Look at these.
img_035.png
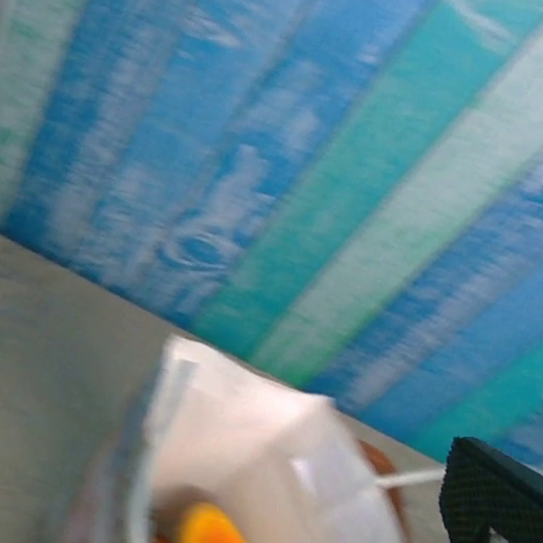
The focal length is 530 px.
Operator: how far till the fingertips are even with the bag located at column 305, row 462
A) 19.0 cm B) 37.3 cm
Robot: A
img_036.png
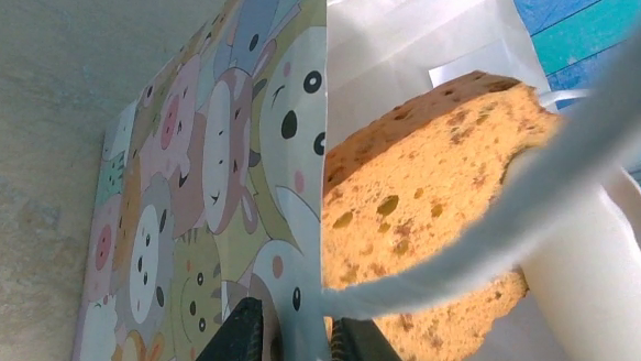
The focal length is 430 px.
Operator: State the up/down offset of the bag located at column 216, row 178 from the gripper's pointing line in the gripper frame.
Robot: 0.4 cm up
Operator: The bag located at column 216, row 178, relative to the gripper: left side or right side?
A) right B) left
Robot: B
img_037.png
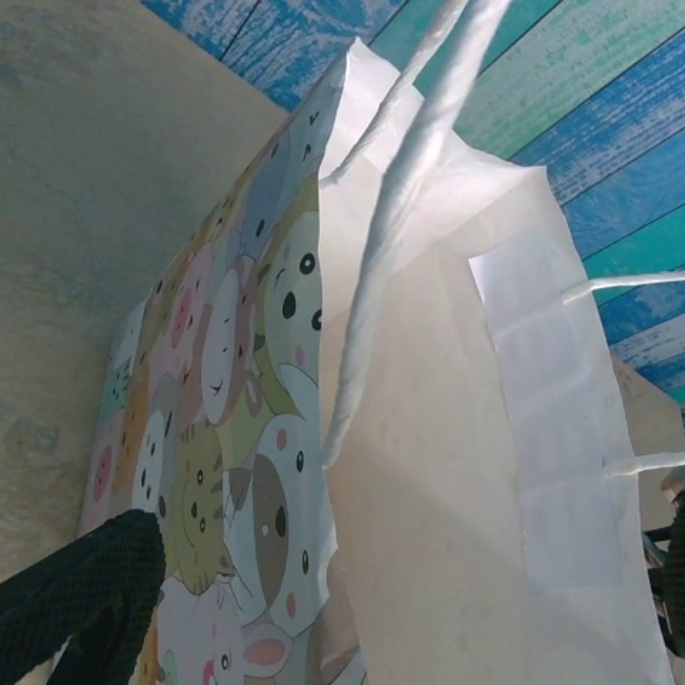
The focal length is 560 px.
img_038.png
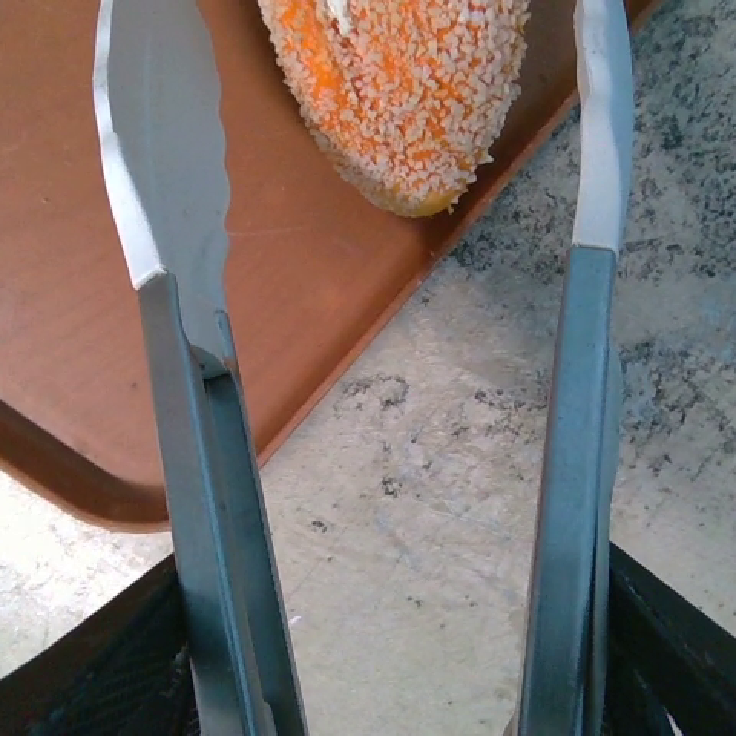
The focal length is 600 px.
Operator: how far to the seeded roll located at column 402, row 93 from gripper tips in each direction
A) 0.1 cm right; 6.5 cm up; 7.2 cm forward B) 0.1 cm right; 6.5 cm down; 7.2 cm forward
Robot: A
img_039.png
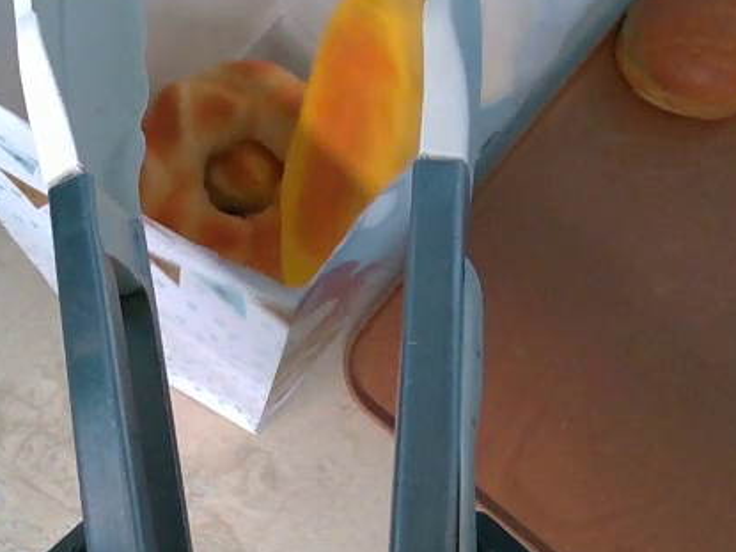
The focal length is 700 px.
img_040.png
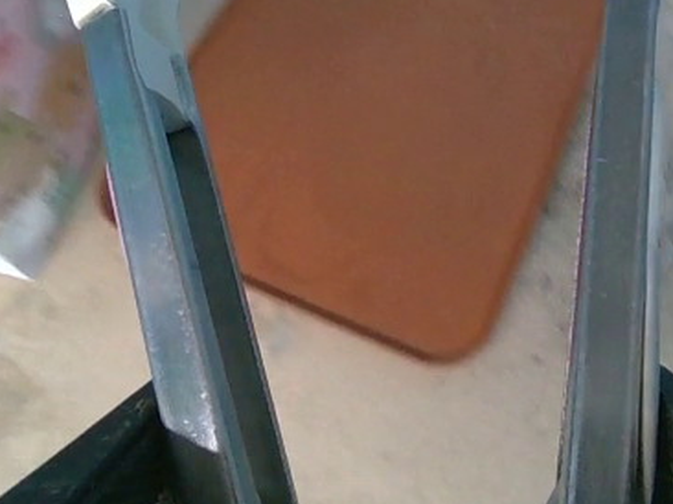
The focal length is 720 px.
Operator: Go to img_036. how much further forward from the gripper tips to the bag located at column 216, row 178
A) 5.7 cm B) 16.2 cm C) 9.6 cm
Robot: A
